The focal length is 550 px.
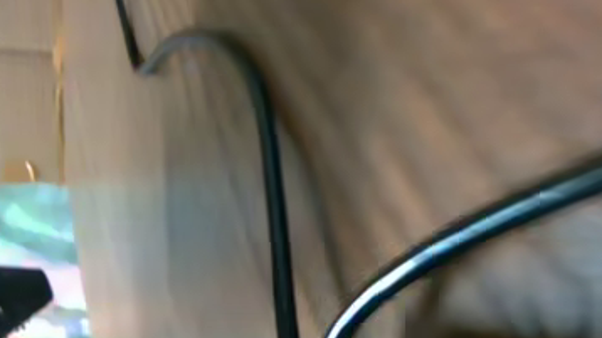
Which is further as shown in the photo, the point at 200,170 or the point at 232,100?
the point at 200,170

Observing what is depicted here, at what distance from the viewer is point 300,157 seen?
13.0 cm

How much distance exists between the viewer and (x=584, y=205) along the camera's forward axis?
0.064 metres

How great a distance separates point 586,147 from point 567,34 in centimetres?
1.4

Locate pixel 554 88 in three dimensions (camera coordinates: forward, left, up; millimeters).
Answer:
(68, -32, 10)

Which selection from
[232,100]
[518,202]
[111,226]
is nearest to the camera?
[518,202]

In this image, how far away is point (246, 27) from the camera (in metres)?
0.158

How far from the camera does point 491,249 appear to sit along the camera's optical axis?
0.077m

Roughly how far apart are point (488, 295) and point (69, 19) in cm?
57.8

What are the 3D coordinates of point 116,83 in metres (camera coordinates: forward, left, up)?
(0.350, 0.114, 0.053)

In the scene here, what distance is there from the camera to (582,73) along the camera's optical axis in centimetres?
6.5

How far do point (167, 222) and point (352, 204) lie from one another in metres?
0.154

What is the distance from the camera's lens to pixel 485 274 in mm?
78

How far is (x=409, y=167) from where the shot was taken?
0.307ft

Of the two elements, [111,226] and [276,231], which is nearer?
[276,231]

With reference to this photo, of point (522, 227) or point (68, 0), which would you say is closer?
point (522, 227)

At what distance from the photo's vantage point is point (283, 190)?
13.5 cm

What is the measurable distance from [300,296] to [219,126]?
0.072m

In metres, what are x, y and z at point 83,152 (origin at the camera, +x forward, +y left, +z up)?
(0.530, 0.207, 0.015)

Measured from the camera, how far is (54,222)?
35.04 inches

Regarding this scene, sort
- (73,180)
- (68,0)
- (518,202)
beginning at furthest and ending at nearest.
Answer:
(73,180)
(68,0)
(518,202)

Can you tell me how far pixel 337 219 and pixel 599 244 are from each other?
0.196ft
